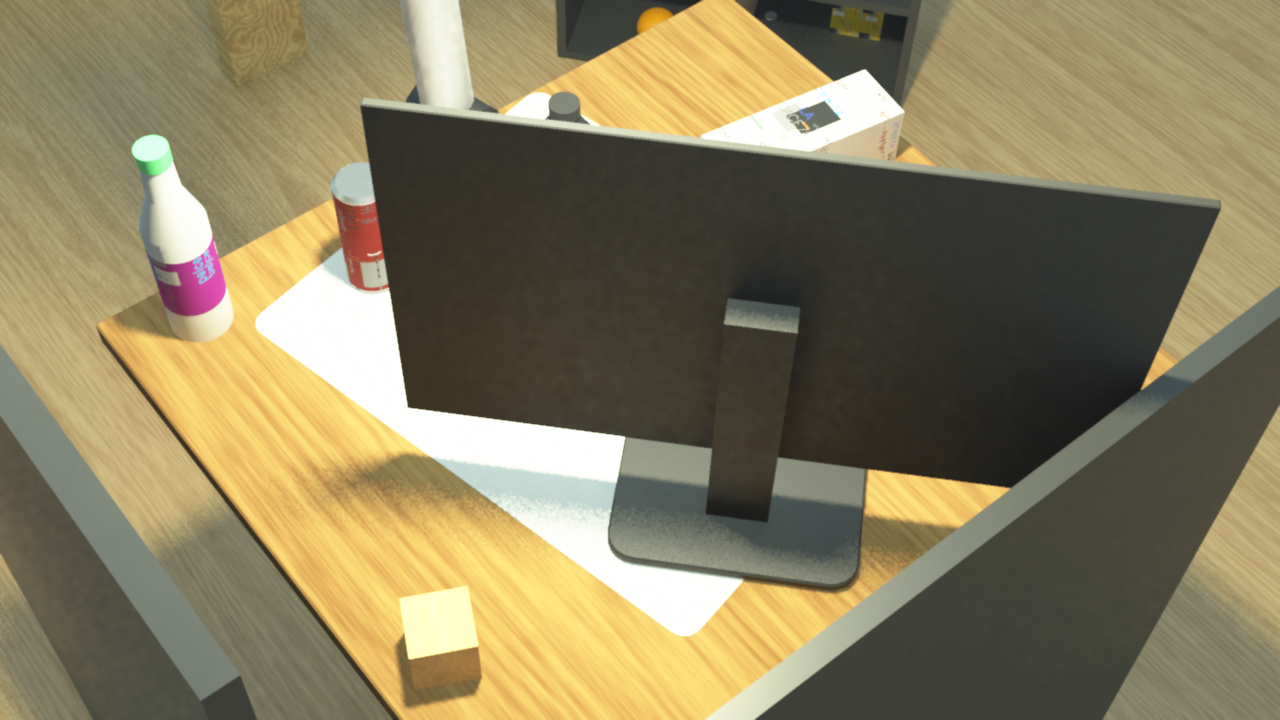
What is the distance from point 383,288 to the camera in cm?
161.7

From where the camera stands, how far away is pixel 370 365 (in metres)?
1.571

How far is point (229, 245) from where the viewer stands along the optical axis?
8.998 ft

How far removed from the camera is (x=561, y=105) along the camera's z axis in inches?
61.29

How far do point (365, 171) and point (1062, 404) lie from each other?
25.95 inches

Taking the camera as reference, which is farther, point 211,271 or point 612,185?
point 211,271

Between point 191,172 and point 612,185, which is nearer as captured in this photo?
point 612,185

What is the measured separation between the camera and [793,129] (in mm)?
1672

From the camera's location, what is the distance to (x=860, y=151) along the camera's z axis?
1.702 metres

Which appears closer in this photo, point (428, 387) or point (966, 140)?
point (428, 387)

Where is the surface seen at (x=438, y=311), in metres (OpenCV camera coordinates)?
(-0.161, -0.039, 1.335)

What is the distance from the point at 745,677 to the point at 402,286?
428mm

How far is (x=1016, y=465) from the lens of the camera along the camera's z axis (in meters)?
1.387

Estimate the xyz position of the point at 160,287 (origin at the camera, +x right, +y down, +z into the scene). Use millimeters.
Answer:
(-439, -66, 1531)

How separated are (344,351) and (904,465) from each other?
0.539 meters

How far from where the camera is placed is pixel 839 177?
1.149 meters

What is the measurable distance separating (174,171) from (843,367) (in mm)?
598

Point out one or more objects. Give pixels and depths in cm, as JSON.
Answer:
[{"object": "bottle", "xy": [180, 248], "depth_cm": 147.8}, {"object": "cube", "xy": [441, 638], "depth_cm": 134.0}]
